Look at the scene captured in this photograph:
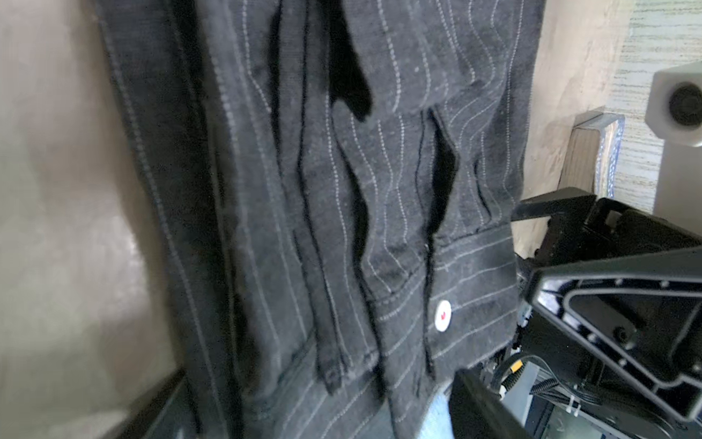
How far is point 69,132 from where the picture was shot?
0.059 m

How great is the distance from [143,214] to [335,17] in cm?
5.9

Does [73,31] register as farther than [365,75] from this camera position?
No

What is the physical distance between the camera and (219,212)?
0.079 metres

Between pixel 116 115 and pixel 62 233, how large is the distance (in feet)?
0.075

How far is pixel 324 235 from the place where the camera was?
9.9 centimetres

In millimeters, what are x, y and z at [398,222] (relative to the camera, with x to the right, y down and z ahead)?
(15, 0, 123)

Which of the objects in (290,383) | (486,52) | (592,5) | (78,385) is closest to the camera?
(78,385)

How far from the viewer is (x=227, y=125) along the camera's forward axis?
67 mm

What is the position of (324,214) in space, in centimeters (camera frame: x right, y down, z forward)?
(-0.8, -0.2, 9.7)

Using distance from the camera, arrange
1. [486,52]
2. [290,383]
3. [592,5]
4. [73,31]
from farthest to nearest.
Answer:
[592,5] → [486,52] → [290,383] → [73,31]

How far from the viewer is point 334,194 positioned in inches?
3.81

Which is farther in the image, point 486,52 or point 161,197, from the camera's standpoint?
point 486,52

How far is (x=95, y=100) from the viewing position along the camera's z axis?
0.060 m

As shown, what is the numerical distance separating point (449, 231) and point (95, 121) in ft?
0.399

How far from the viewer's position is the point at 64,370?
72 mm

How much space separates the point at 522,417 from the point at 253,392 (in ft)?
2.221

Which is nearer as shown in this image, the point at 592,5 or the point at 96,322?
the point at 96,322

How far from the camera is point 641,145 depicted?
546 millimetres

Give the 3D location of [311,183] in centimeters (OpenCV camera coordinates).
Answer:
(-1.1, -0.9, 9.4)

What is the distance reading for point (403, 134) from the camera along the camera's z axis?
0.111m

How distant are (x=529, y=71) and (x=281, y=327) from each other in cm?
14.3
